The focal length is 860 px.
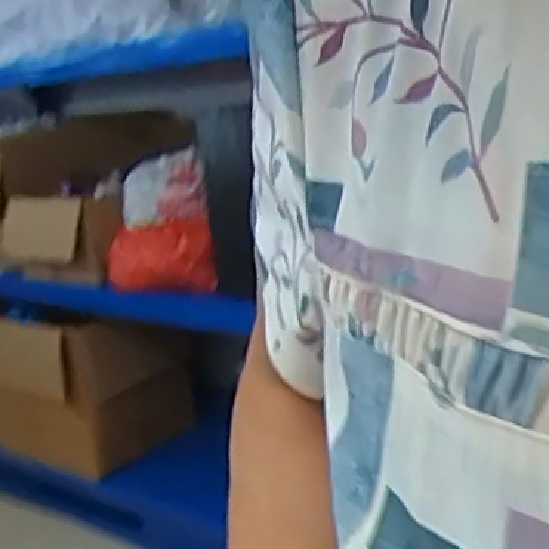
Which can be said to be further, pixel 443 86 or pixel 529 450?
pixel 443 86

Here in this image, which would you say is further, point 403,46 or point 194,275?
point 194,275

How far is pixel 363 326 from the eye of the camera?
0.806ft

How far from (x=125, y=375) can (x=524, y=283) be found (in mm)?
1837

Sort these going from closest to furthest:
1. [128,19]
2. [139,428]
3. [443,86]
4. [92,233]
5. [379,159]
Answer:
[443,86] < [379,159] < [128,19] < [92,233] < [139,428]

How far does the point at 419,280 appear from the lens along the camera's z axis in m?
0.227

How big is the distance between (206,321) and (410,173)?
6.293ft

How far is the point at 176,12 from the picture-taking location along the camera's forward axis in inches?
63.13

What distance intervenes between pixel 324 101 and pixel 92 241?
1.532m

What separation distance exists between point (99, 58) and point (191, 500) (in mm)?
1036

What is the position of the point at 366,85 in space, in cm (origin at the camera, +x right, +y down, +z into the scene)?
(2.7, -5.6, 25.1)

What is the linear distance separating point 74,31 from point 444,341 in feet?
5.009

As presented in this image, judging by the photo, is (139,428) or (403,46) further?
(139,428)

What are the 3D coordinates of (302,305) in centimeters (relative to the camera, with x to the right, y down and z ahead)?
(1.0, 1.1, 31.1)

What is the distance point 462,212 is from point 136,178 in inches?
60.30

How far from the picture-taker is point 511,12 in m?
0.189

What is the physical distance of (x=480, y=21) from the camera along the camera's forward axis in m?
0.201

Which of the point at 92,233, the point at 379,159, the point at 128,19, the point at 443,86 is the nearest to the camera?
the point at 443,86

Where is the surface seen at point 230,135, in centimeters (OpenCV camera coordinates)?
(-8.1, -25.3, 154.6)

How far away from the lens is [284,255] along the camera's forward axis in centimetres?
33.5

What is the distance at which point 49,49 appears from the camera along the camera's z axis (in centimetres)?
161.6

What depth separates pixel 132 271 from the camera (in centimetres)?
167.8

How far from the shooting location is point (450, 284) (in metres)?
0.210
